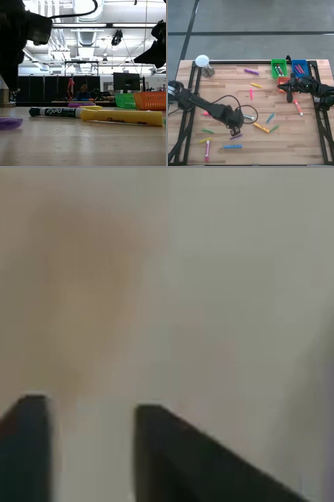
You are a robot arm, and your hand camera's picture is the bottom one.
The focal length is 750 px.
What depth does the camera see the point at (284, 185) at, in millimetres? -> It's about 163mm away.
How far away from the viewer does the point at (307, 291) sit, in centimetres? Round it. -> It's about 17cm away.
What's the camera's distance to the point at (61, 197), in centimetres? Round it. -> I'd say 15cm.
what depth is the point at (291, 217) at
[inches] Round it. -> Around 6in.
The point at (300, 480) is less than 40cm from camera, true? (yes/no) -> yes
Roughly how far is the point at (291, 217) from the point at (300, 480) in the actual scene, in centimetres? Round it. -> roughly 6cm
